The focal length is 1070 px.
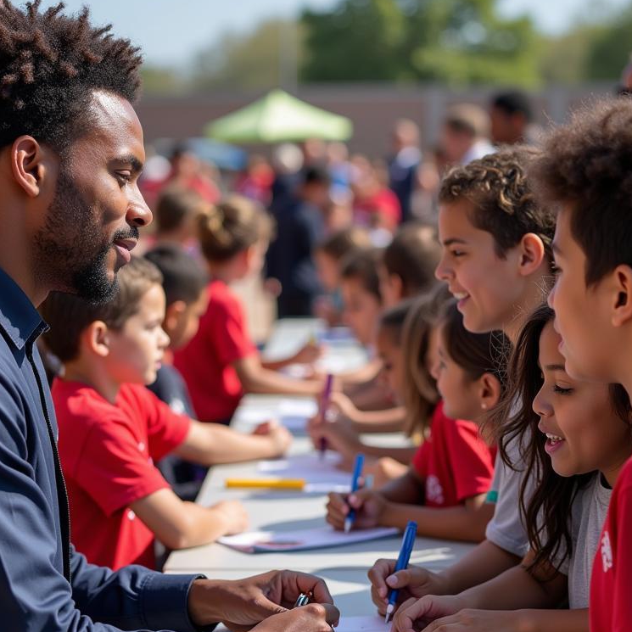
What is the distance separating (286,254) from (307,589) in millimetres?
7867

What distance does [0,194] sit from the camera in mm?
1826

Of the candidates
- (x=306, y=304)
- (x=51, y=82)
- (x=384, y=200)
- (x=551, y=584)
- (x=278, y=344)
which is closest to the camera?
(x=51, y=82)

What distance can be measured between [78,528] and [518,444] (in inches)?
47.6

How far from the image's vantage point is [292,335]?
778cm

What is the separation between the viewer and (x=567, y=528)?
2.19 metres

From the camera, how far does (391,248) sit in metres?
4.93

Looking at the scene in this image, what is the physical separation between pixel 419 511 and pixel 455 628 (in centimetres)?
88

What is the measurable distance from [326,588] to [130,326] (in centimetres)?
124

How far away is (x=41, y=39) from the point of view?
189 centimetres

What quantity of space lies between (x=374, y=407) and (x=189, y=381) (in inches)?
37.9

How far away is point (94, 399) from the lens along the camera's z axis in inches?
113

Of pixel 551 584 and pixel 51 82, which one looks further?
pixel 551 584

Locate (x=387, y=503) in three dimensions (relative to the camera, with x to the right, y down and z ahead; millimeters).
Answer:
(198, 522, 2969)

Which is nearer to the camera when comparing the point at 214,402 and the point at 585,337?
the point at 585,337

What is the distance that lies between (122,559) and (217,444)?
3.00ft

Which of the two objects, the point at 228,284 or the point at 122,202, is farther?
the point at 228,284

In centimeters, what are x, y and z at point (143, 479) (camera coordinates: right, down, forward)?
(-45, 43, 275)

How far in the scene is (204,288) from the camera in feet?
15.0

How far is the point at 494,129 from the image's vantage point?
299 inches

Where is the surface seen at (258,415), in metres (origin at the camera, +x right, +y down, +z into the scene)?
(-0.26, 0.45, 4.82)

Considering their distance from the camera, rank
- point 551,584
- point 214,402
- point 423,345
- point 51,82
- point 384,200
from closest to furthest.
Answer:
point 51,82, point 551,584, point 423,345, point 214,402, point 384,200

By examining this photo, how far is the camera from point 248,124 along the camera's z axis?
17.8m
